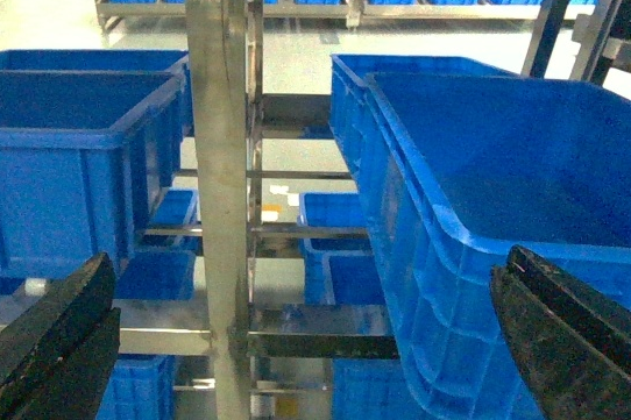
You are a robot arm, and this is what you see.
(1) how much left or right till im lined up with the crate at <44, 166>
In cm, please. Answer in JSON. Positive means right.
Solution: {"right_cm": -22.6}
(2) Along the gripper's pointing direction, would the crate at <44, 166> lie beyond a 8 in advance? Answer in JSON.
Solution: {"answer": true}
